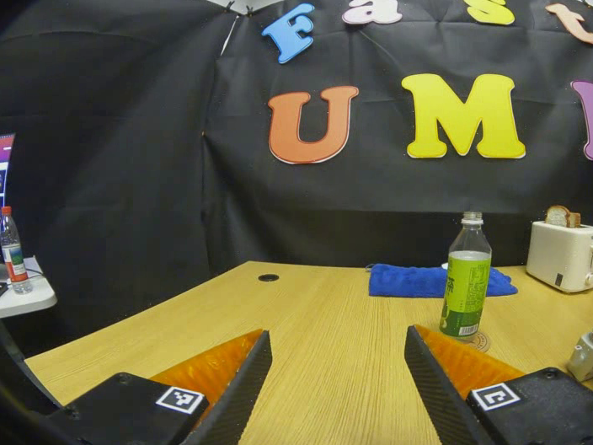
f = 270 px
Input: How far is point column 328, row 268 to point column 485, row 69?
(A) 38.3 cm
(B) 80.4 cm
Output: (B) 80.4 cm
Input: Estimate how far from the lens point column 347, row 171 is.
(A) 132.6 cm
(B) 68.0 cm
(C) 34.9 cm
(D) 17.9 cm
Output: (B) 68.0 cm
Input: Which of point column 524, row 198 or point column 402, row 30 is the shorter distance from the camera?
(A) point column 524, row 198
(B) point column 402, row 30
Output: (A) point column 524, row 198
